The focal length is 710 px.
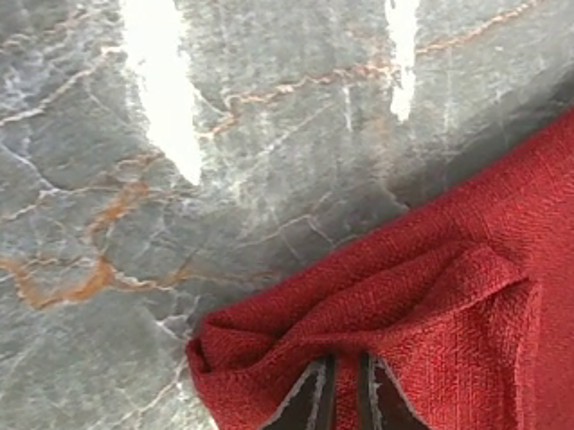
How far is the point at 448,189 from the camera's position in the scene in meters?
0.165

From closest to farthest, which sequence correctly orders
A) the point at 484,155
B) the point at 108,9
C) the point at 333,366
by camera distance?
the point at 108,9 → the point at 333,366 → the point at 484,155

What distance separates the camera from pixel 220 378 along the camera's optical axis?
0.145m

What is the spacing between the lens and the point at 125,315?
14.1cm

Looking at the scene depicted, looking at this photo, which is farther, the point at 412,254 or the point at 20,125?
the point at 412,254

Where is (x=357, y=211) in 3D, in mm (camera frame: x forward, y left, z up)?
(156, -16, 1)

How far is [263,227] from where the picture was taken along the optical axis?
0.483ft

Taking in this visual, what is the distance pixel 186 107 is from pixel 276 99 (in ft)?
0.058

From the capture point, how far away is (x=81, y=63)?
0.121m

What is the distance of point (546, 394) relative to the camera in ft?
0.670

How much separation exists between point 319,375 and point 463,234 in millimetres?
51

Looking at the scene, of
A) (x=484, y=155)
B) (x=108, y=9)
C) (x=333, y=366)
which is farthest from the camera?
(x=484, y=155)

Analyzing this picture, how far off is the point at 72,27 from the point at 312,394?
0.072 m

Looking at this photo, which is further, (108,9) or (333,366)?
(333,366)

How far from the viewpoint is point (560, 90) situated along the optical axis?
168 millimetres

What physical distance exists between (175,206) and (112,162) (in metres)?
0.015

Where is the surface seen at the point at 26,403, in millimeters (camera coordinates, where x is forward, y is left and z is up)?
(139, 51, -37)

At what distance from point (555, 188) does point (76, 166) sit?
109 millimetres

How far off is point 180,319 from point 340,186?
4.4 centimetres

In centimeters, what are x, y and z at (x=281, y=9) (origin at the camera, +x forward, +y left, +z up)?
(13.2, 0.1, 3.7)

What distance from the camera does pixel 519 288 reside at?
6.62 inches

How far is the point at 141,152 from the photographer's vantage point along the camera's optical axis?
131 mm
